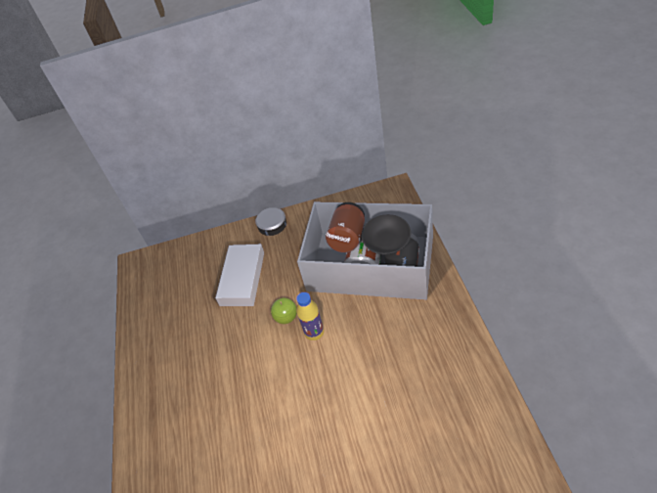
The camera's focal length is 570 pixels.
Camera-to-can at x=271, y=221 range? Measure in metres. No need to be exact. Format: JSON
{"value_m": 1.6}
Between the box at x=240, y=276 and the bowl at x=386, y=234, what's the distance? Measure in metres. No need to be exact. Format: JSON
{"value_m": 0.4}
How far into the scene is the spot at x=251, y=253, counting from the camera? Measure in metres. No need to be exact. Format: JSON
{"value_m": 1.5}
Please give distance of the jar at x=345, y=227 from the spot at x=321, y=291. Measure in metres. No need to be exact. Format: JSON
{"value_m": 0.2}
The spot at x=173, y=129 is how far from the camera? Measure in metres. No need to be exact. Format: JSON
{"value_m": 1.7}
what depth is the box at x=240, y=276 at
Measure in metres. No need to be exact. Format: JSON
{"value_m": 1.5}
